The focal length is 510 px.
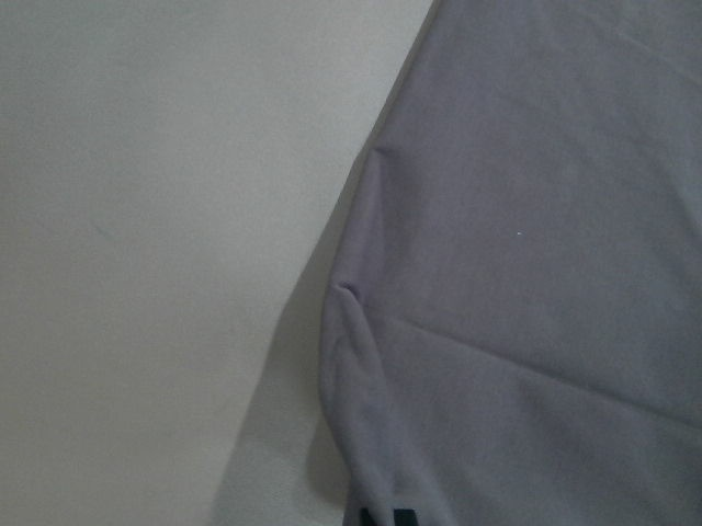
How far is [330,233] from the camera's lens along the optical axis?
0.209 m

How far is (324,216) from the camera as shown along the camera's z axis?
209mm

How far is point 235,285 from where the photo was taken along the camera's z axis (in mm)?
198

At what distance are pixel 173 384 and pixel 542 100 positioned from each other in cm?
20.2

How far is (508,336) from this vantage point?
217 millimetres

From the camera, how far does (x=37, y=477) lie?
17.6 cm

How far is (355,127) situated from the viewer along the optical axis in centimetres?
21.7

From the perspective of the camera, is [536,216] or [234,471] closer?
[234,471]

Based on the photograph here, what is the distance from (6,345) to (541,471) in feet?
0.691

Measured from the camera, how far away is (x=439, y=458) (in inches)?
7.88

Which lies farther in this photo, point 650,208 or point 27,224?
point 650,208

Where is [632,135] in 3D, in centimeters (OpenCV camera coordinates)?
(13.5, -6.3, 24.5)

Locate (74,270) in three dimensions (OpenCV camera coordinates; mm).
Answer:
(-102, 2, 187)

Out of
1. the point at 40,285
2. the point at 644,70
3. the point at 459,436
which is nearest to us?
the point at 40,285

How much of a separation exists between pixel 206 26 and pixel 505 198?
146mm

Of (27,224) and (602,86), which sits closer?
(27,224)

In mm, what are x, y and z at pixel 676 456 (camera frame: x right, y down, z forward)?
(145, 85, 227)

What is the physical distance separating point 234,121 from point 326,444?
133 millimetres

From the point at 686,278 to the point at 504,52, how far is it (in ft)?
0.450

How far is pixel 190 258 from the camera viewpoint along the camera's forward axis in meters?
0.196

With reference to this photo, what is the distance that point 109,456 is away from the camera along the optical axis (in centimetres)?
18.2

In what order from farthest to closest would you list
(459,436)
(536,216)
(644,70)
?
(644,70), (536,216), (459,436)

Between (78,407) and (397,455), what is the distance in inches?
4.59
